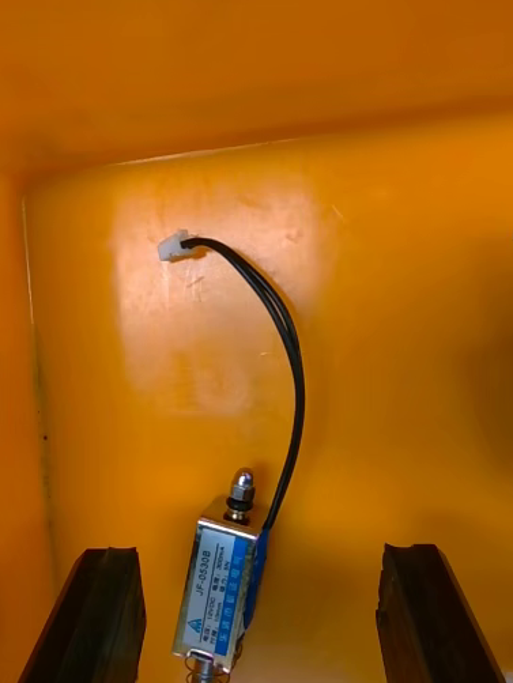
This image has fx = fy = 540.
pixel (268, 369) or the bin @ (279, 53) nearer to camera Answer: The bin @ (279, 53)
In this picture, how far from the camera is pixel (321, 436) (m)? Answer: 0.125 m
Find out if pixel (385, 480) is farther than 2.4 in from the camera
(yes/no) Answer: Yes
